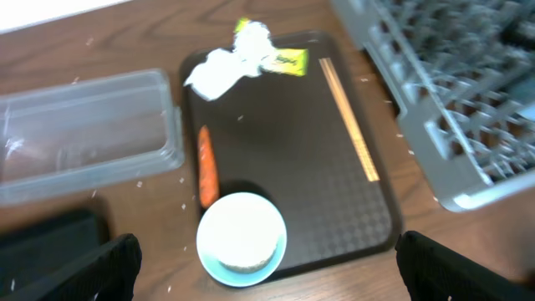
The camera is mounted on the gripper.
Operator: which way sideways does the carrot need to go in the picture to line up with the gripper? Format: JSON
Robot: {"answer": "right"}
Operator: If the gripper stays put, must the blue plate seen at (x=236, y=279) move to the right to align with it? Format: JSON
Robot: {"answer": true}
Operator: I need the image direction: is the carrot up or down from the blue plate seen at (x=236, y=279) in this shot? Format: JSON
Robot: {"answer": "up"}
Operator: i'm wondering: would 0.08 m forward leave the fingertips short of the blue plate seen at (x=236, y=279)? Format: JSON
Robot: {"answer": true}
Operator: Would 0.6 m of travel straight ahead put the fingertips further forward than the carrot? Format: JSON
Robot: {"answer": true}
